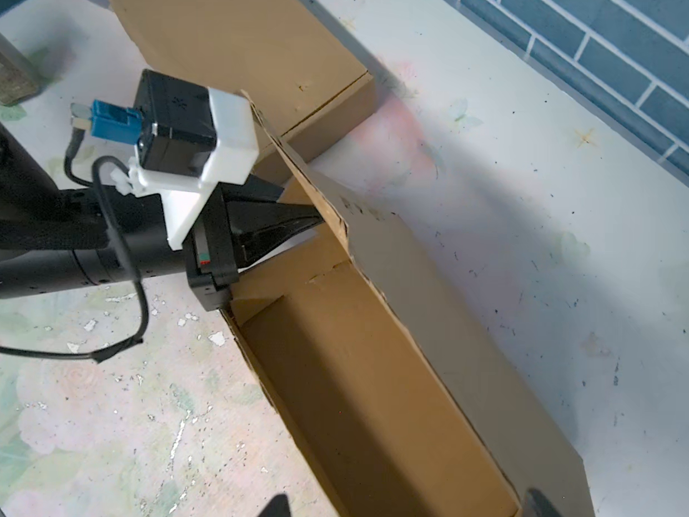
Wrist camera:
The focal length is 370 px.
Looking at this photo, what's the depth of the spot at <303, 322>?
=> About 378 millimetres.
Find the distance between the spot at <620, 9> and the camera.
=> About 381 millimetres.
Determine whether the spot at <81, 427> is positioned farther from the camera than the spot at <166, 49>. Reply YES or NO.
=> NO.
